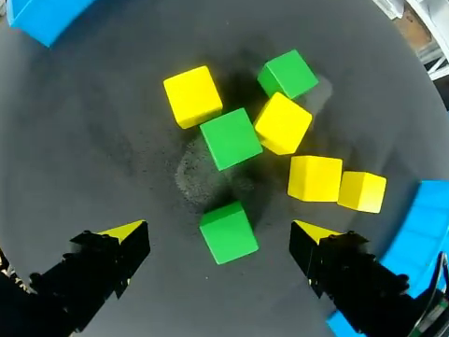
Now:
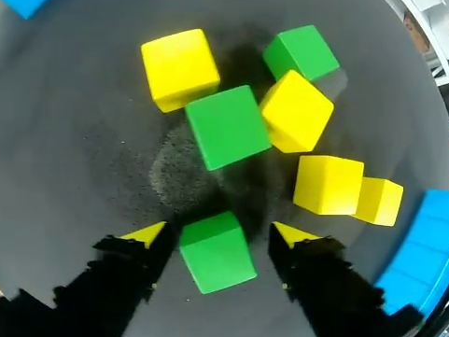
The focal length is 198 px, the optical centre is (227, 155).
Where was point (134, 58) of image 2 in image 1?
[155, 86]
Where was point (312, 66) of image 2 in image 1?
[294, 87]
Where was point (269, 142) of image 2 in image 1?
[261, 148]
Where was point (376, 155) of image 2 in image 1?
[363, 152]
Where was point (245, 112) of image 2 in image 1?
[241, 128]
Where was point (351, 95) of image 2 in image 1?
[336, 102]
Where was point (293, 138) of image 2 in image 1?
[279, 144]
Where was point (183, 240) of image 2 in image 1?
[202, 221]
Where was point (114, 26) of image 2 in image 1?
[134, 57]
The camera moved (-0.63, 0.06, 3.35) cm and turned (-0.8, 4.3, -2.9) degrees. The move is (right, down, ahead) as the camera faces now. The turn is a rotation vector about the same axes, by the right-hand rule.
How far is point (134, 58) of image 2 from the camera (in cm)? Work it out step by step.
Same point in image 1: (155, 86)
Lens distortion: too large to triangulate
Depth ~ 10.0 cm
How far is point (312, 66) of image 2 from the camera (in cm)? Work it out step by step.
Same point in image 1: (294, 87)
Lens distortion: too large to triangulate
Depth ~ 8.5 cm
